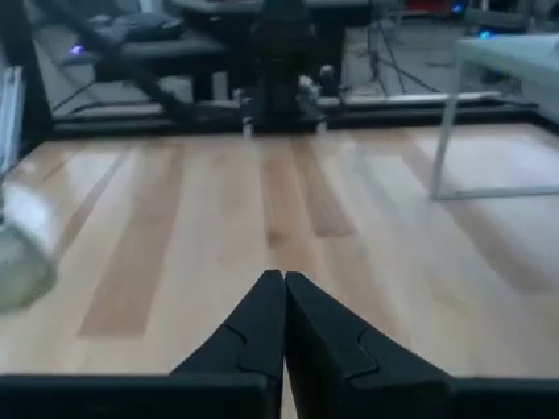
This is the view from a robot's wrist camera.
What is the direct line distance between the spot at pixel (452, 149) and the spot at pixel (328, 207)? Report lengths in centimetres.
22.8 centimetres
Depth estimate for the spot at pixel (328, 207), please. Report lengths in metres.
0.427 metres
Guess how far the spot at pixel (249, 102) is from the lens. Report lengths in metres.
0.660 metres
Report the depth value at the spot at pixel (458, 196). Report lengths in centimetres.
44.3 centimetres
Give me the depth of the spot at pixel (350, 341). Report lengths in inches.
2.7 inches
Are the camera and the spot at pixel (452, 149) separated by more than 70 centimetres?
Nope
